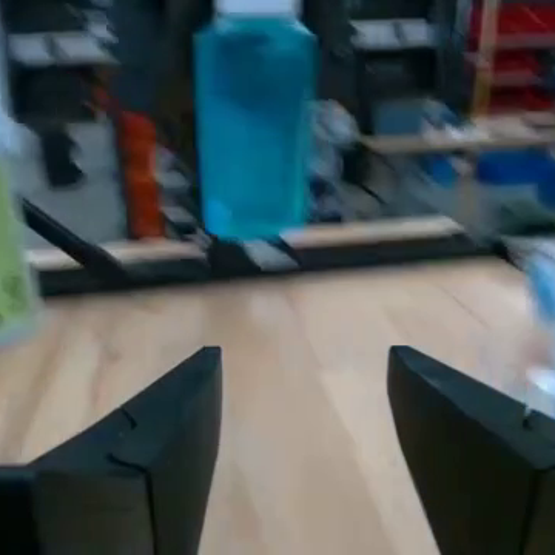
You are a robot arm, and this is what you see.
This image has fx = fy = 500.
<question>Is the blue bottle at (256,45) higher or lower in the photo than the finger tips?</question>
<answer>In the photo, the blue bottle at (256,45) appears higher than the finger tips.</answer>
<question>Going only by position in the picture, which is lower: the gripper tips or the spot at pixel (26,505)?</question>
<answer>The spot at pixel (26,505) is lower in the picture.</answer>
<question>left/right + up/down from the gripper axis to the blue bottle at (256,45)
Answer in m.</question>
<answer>It's 0.011 m left and 0.069 m up in the gripper's frame.</answer>
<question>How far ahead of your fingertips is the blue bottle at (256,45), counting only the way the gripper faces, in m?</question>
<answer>Around 0.068 m forward.</answer>
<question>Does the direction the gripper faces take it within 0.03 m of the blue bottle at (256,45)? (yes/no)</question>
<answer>No.</answer>
